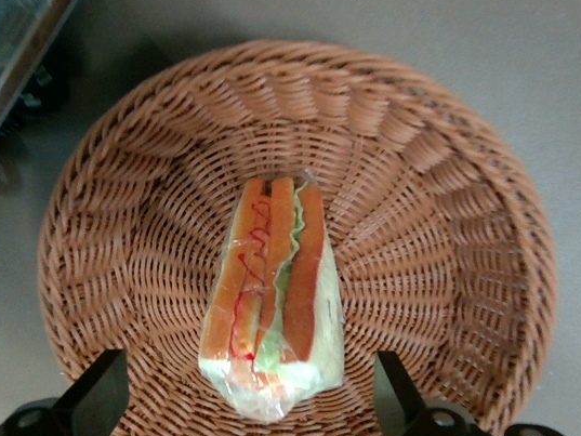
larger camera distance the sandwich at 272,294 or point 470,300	point 470,300
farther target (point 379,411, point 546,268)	point 546,268
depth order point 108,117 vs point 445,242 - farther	point 445,242
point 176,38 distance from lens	255mm
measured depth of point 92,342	270mm
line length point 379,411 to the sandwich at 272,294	63mm
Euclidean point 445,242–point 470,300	39mm
